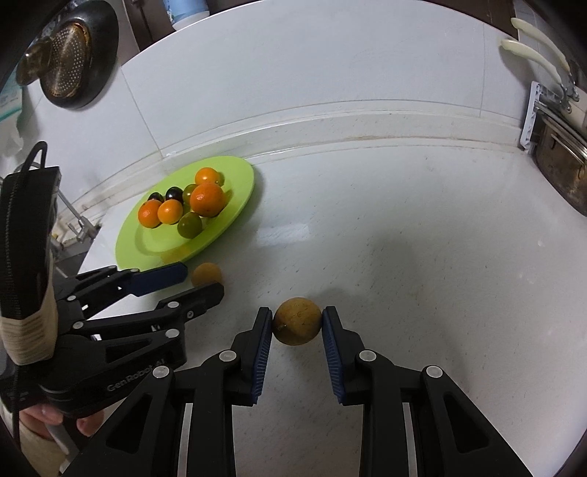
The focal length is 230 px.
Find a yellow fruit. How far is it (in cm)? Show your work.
Position in the image: (298, 317)
Edges: (296, 297), (296, 345)
Span in pixels = 345 - 297 = 48 px
Physical span: about 2.4 cm
Distance = focal length * physical span / span in pixels = 230 * 2.4 / 48 = 11.5 cm
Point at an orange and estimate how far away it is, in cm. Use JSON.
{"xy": [208, 199], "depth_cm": 22.1}
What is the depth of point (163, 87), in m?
0.228
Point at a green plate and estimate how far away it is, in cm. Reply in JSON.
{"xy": [141, 247], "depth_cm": 24.2}
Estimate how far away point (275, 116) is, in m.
0.292
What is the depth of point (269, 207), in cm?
24.5
